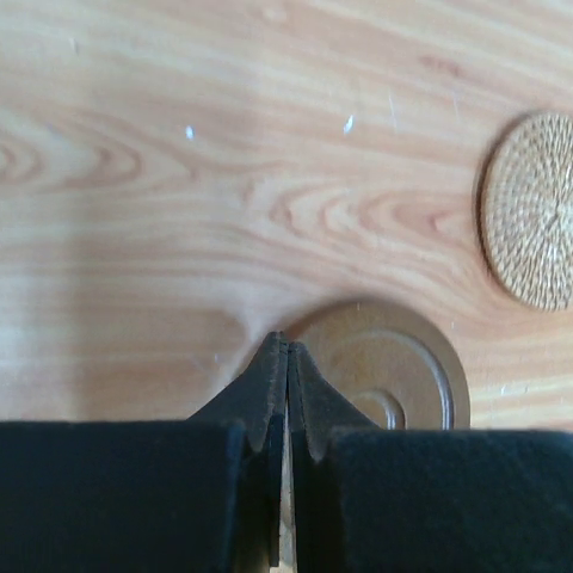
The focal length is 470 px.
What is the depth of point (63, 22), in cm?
13.9
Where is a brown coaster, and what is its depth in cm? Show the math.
Position in the image: (548, 193)
Edge pixels: (547, 114), (547, 309)
Size in the image = 309 − 114 = 195 px
Physical size ≈ 9.6 cm
Depth = focal length × physical size ÷ size in the image = 470 × 9.6 ÷ 195 = 23.1 cm
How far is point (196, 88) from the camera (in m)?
0.157
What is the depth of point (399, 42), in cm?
19.1
